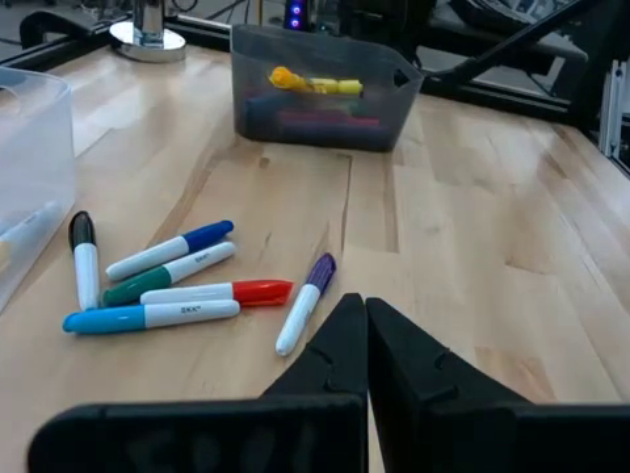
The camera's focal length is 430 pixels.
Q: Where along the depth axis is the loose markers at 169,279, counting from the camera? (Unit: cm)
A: Maybe 27.5 cm.
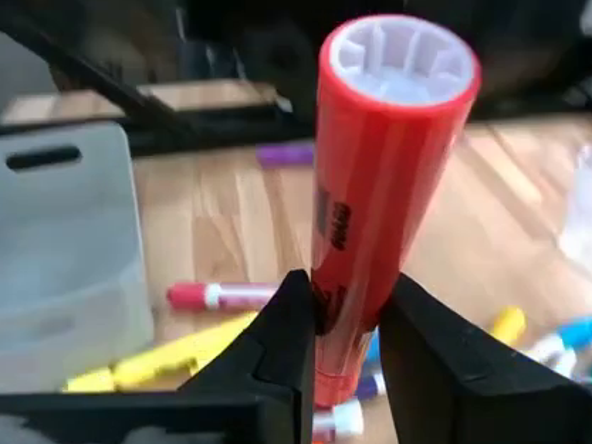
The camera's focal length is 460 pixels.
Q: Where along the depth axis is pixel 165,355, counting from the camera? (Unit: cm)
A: Maybe 29.0 cm.
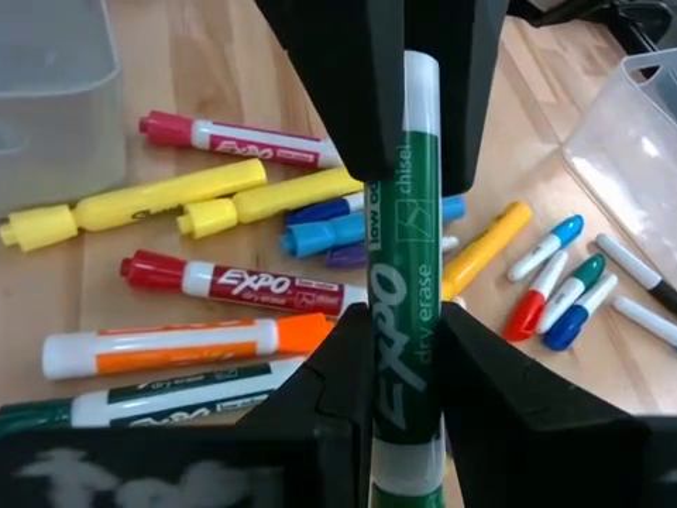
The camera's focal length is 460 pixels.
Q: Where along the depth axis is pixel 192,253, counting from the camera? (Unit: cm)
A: Maybe 24.2 cm.
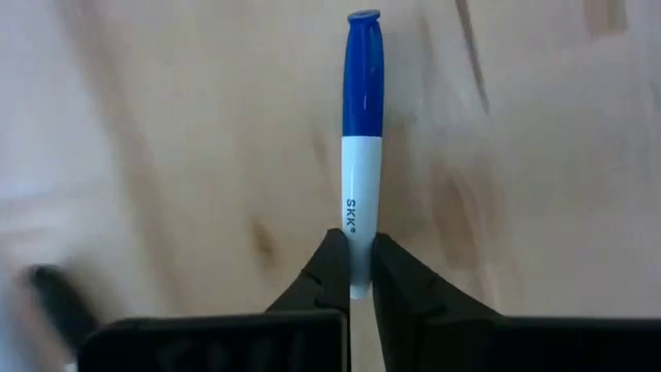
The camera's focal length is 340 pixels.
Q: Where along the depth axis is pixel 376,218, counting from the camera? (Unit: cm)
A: Maybe 10.0 cm.
